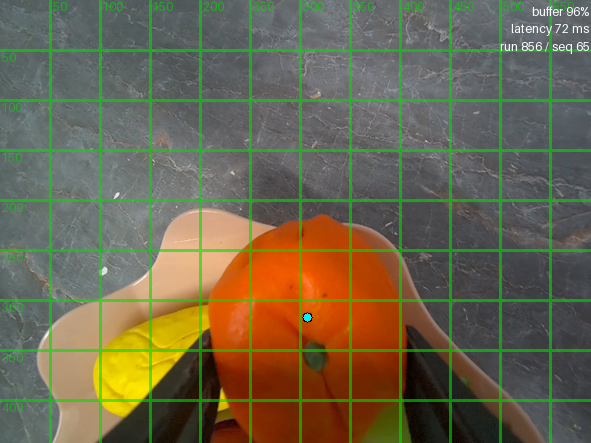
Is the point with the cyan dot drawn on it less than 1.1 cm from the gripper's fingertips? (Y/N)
N

